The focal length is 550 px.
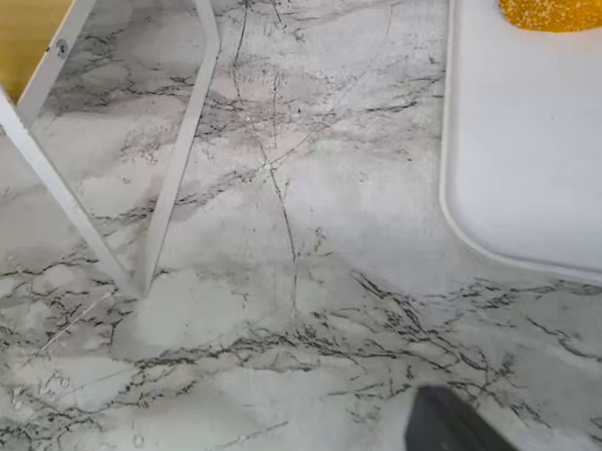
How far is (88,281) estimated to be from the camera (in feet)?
1.125

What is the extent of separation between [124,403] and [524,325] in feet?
0.665

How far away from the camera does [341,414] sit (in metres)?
0.296

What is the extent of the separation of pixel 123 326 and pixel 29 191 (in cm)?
13.7

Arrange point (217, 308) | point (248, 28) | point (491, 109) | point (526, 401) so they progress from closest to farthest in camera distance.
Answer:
point (526, 401) → point (217, 308) → point (491, 109) → point (248, 28)

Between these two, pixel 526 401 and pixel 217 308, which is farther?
pixel 217 308

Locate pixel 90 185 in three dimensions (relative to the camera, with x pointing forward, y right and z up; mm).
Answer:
(380, -153, 25)

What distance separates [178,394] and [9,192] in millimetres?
202

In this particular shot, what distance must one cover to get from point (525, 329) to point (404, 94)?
0.151 m

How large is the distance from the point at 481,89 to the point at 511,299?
128 mm

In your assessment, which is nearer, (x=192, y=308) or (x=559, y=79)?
(x=192, y=308)

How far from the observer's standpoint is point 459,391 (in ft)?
0.977

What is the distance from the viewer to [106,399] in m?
0.307

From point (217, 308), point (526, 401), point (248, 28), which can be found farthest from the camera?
point (248, 28)

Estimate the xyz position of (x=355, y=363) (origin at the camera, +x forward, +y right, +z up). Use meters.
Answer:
(0.307, 0.022, -0.061)

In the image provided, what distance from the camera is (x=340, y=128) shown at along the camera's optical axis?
37.9 centimetres

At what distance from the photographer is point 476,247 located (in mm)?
325

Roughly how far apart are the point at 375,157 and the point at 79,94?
0.245m

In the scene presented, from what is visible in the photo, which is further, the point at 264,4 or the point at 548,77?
the point at 264,4

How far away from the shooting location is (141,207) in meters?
0.366

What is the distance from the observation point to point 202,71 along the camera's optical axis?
415 millimetres

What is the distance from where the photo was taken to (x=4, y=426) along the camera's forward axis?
0.303 m

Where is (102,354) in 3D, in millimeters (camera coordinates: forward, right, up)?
(319, -116, -70)
